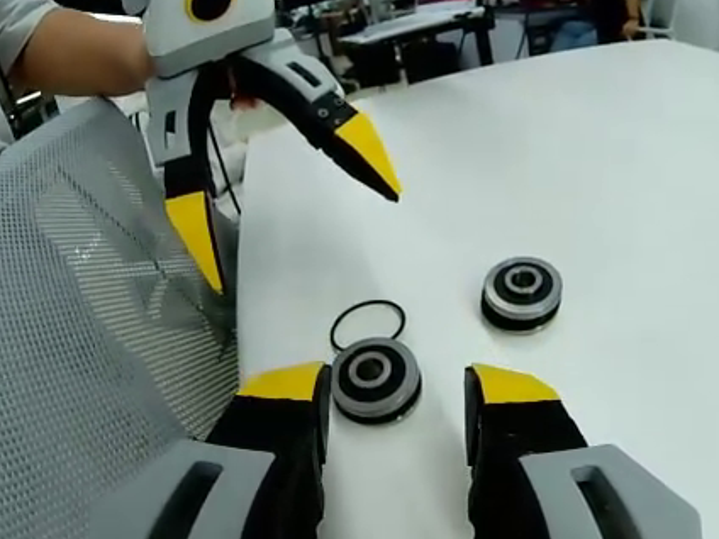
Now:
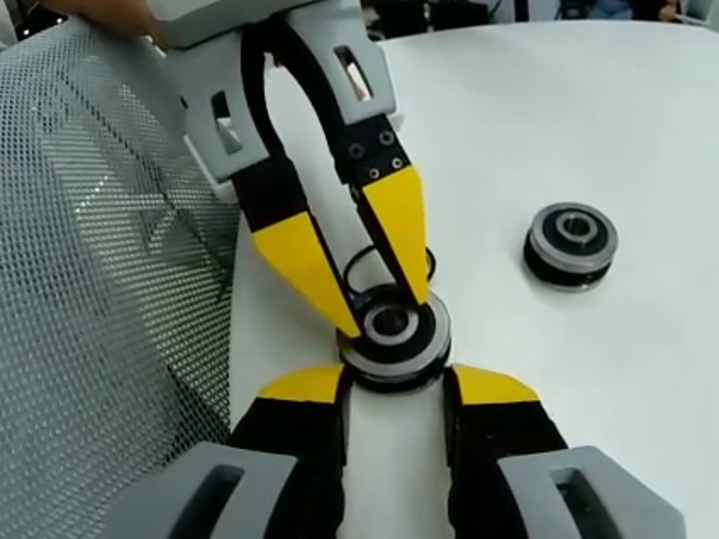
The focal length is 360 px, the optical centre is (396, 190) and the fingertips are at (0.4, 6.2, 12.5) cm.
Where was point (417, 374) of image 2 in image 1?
[392, 410]
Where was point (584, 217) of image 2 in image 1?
[530, 270]
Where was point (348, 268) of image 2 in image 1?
[334, 327]
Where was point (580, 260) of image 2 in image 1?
[529, 308]
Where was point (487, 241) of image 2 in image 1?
[449, 295]
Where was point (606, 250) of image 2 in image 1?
[552, 294]
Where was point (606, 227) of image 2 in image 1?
[551, 275]
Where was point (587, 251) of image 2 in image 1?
[535, 299]
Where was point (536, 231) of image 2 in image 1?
[488, 287]
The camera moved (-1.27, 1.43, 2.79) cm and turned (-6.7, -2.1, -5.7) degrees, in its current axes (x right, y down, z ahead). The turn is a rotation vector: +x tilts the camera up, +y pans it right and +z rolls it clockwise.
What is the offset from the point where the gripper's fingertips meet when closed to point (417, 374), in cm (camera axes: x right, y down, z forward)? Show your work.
In image 1: (392, 410)
Lens distortion: too large to triangulate
Estimated depth ~ 11.1 cm
Right of the camera ~ 0.7 cm
Down from the camera ~ 6.2 cm
From the fingertips = (right, down, depth) - fingertips = (0.7, 6.2, 11.1) - (0.4, 6.2, 12.5) = (0.3, 0.0, -1.4) cm
Would the fingertips close on that exact spot? yes
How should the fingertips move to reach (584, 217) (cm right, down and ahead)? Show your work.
In image 1: (530, 270)
Lens distortion: too large to triangulate
Estimated depth ~ 14.8 cm
Right of the camera ~ 8.5 cm
Down from the camera ~ 1.2 cm
From the fingertips = (right, down, depth) - fingertips = (8.5, 1.2, 14.8) - (0.4, 6.2, 12.5) = (8.1, -5.0, 2.3) cm
Would the fingertips close on that exact spot? no
